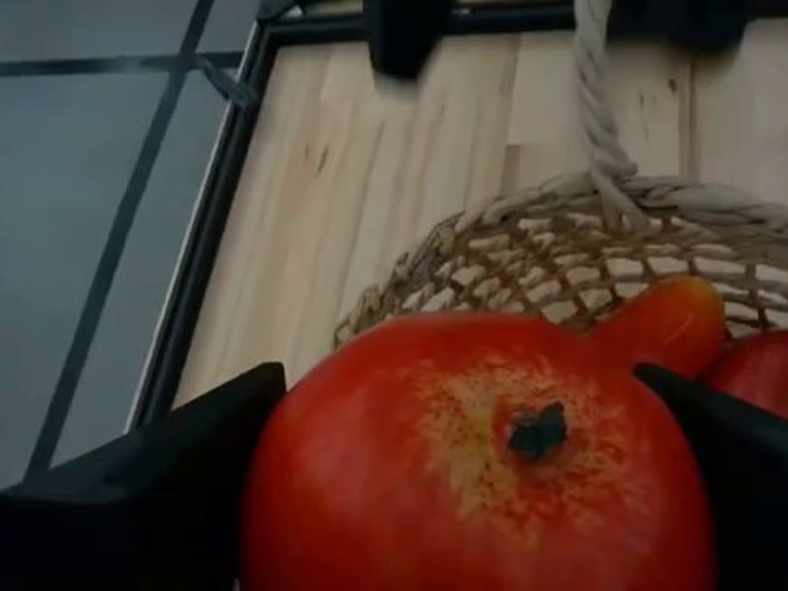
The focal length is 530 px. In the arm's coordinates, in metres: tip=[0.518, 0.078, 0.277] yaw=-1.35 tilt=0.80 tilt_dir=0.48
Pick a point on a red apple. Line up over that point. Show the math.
Red apple: pixel (476, 460)
Where the gripper would land: (468, 393)
Gap right in the picture ≈ 0.007 m
Gap up in the picture ≈ -0.018 m
Picture right, in the arm's axes = (cos(yaw), sin(yaw)) = (cos(-1.35), sin(-1.35)) = (0.219, -0.976)
Picture up, in the arm's axes = (-sin(yaw), cos(yaw)) = (0.976, 0.219)
Move = gap right * picture right + gap up * picture up = 0.007 * (0.219, -0.976) + (-0.018) * (0.976, 0.219) = (-0.016, -0.011) m
New position = tip + move = (0.518, 0.078) + (-0.016, -0.011) = (0.502, 0.067) m
Distance to move = sqrt((-0.016)^2 + (-0.011)^2) = 0.019 m
Lined up before the move (within 0.02 m)? 0.019 < 0.02, so yes
